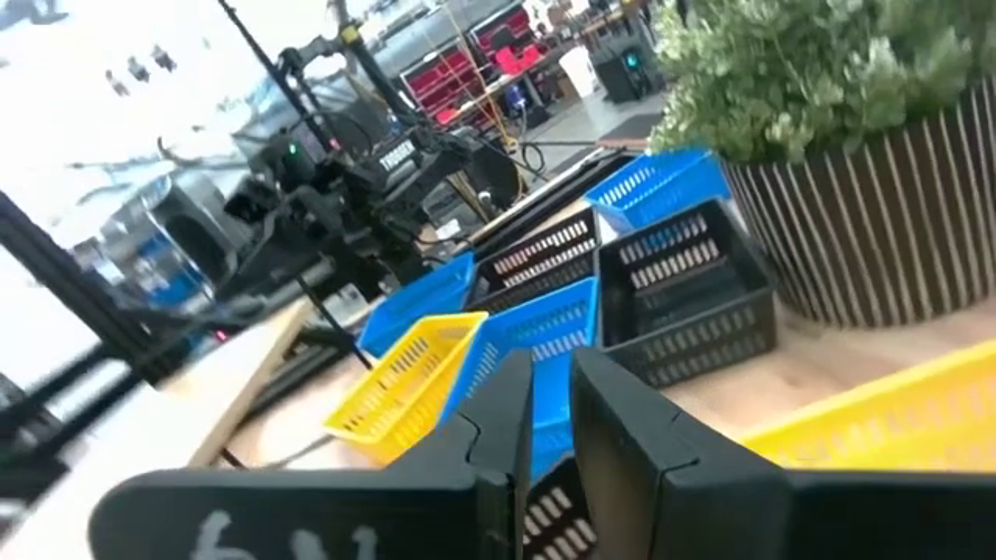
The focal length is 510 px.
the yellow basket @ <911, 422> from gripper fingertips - 19 cm.
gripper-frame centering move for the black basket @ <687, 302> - Right 13 cm, down 10 cm.
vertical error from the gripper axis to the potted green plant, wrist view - Up 6 cm.
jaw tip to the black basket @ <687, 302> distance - 32 cm.
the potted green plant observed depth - 22 cm.
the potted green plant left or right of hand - Right.
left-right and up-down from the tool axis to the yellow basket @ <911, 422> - Right 15 cm, down 7 cm.
